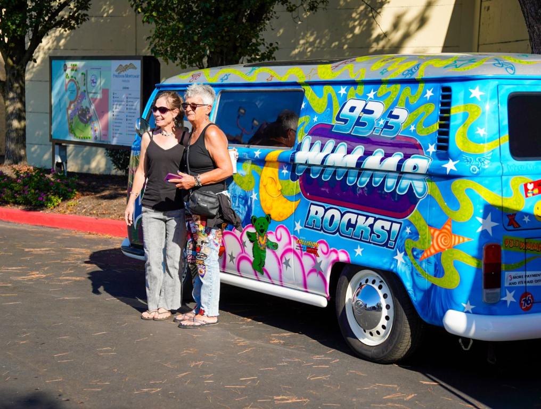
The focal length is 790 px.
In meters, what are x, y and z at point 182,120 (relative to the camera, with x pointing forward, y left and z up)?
(7.06, 0.78, 0.75)

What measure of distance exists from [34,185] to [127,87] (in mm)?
2225

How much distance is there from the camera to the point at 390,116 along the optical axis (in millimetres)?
5375

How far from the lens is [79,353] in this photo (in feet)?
18.6

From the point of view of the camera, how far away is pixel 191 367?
214 inches

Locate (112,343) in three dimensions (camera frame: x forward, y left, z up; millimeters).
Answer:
(5961, 1188, -1045)

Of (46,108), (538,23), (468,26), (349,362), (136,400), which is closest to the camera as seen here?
(136,400)

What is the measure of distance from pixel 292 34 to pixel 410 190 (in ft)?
36.7

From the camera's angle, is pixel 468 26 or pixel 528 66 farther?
pixel 468 26

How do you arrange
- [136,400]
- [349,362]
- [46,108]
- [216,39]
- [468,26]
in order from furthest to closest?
[46,108] > [468,26] > [216,39] > [349,362] > [136,400]

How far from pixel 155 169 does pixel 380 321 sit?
226cm

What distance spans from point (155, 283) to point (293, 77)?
205 centimetres

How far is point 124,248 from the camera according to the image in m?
7.92

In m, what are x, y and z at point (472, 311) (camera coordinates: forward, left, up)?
(4.86, -1.24, -0.66)

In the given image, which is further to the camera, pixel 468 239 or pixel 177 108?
pixel 177 108

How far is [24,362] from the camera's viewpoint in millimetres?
5430

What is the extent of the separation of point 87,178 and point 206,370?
10.9 meters

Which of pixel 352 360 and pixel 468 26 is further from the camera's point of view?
pixel 468 26

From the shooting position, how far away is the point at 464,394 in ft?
16.4

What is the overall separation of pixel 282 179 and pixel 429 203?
4.71ft

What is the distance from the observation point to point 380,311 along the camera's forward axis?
5.50 metres

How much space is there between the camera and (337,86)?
5.82m

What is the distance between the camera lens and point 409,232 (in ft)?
16.9
